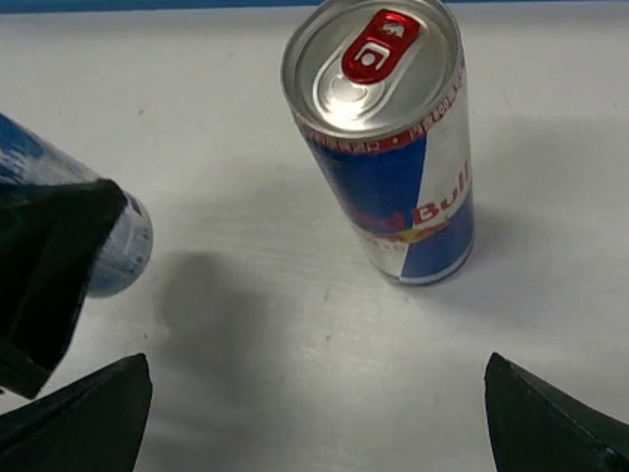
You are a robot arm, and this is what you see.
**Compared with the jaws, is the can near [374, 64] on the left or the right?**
Right.

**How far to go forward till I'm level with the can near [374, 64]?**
72 mm.

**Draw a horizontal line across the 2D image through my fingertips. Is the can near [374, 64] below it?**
No.

